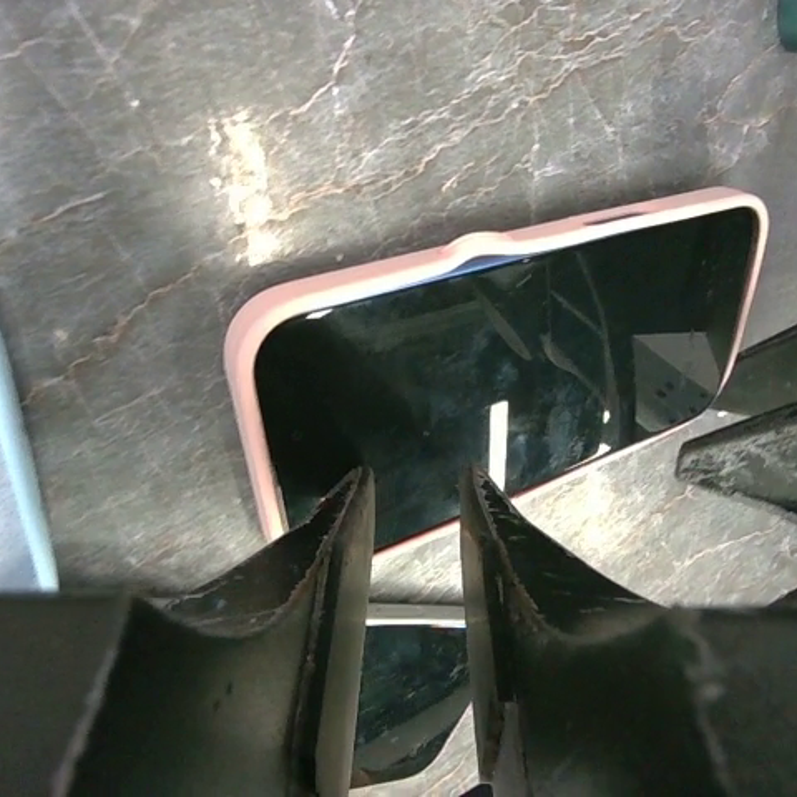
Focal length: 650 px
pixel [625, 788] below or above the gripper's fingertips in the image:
Below.
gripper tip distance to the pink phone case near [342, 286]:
4.9 cm.
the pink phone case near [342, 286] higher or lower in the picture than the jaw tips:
Higher.
